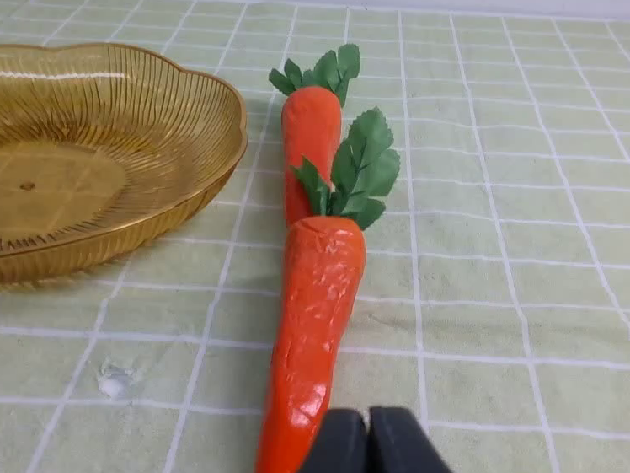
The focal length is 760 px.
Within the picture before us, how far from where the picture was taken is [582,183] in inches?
18.44

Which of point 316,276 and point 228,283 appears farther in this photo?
point 228,283

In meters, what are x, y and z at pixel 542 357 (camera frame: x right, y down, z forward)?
(0.102, 0.054, 0.336)

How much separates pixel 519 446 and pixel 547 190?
0.682 ft

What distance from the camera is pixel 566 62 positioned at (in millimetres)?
632

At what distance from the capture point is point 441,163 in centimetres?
48.6

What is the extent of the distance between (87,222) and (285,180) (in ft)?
0.357

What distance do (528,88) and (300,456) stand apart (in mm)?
408

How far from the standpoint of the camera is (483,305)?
0.366 m

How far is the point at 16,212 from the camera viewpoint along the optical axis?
424mm

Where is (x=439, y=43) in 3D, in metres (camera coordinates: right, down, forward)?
(0.107, -0.166, 0.664)

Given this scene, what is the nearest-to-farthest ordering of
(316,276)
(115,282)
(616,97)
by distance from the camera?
1. (316,276)
2. (115,282)
3. (616,97)

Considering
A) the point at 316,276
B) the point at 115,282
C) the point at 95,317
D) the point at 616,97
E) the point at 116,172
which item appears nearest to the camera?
the point at 316,276

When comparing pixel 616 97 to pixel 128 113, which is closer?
pixel 128 113

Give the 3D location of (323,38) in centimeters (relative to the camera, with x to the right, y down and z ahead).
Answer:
(0.7, -17.1, 66.9)

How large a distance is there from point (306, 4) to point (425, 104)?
24.1 cm

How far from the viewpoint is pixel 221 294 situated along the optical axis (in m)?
0.369

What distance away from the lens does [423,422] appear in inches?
11.93

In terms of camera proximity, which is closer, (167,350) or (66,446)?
(66,446)

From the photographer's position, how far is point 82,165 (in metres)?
0.467

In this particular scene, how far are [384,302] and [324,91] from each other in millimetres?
169

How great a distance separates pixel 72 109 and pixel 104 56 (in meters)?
0.045

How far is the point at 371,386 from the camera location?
31.9cm
